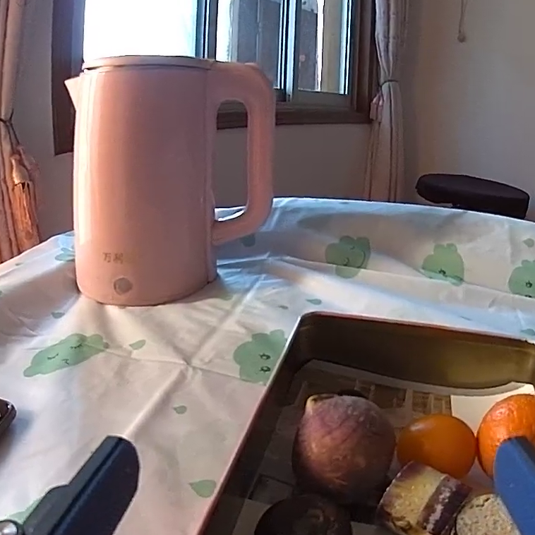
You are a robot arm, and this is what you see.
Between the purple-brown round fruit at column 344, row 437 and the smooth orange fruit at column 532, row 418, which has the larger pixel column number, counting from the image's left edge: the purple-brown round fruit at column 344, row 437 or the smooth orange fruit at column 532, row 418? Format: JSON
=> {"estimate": "the smooth orange fruit"}
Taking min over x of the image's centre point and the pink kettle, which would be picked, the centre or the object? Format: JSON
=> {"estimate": "the object"}
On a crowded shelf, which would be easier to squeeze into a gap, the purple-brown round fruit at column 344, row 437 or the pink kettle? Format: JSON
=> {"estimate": "the purple-brown round fruit"}
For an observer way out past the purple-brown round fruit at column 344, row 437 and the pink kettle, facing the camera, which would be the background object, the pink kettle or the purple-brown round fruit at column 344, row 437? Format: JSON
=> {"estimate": "the purple-brown round fruit"}
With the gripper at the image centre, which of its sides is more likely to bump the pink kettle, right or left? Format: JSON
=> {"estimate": "left"}
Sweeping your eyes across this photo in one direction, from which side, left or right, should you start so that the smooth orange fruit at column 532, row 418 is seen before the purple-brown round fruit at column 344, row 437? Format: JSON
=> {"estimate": "right"}
